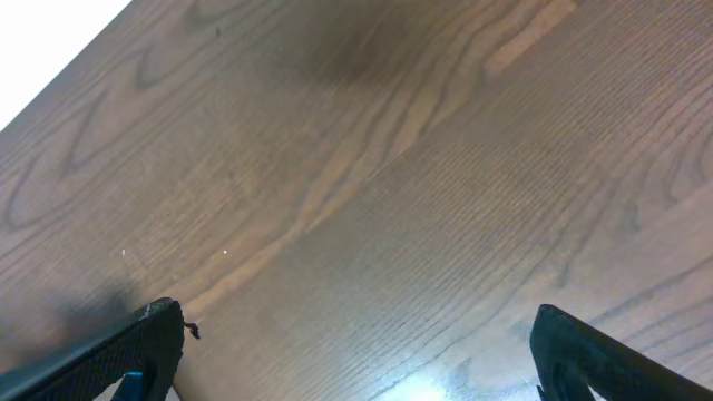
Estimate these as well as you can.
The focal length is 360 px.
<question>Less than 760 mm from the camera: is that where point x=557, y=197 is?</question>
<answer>Yes.</answer>
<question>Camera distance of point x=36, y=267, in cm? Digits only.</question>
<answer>42.2</answer>
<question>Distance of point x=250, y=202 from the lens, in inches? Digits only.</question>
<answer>14.7</answer>
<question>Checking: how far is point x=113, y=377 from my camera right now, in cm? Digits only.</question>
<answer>7.0</answer>
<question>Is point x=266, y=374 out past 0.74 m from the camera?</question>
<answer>No.</answer>
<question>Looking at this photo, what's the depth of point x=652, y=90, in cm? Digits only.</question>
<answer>30.3</answer>
